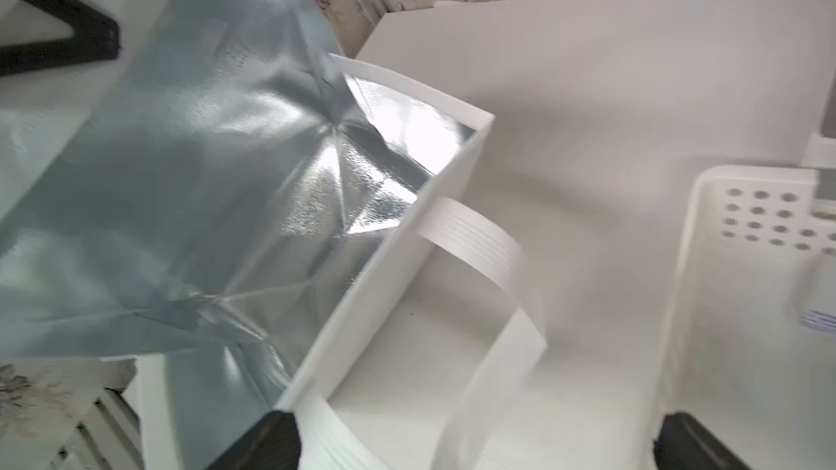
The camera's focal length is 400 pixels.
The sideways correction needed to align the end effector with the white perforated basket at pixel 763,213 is 19 cm right.
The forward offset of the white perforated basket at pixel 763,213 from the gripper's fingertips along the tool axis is 17 cm.
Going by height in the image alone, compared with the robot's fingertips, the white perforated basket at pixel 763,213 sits higher.
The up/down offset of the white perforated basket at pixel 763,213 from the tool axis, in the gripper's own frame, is 4 cm down.
